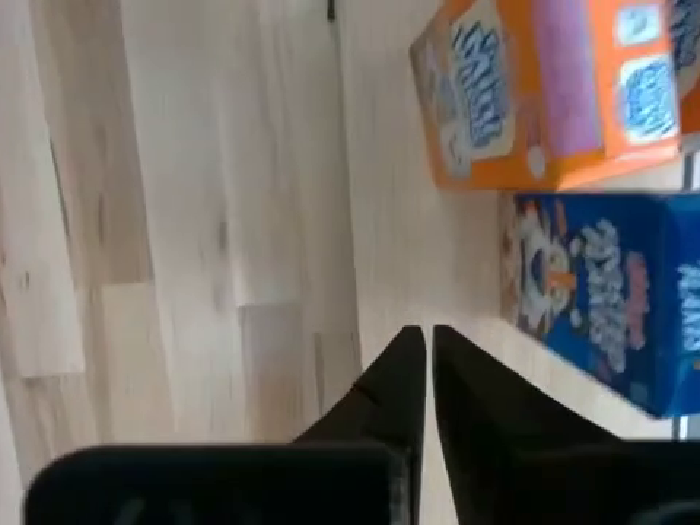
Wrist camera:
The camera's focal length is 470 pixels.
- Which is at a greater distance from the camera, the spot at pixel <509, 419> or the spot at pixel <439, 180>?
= spot at pixel <439, 180>
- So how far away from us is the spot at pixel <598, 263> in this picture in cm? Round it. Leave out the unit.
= 17
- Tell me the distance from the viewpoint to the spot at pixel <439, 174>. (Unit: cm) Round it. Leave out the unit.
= 23
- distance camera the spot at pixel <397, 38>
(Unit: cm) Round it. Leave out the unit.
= 23
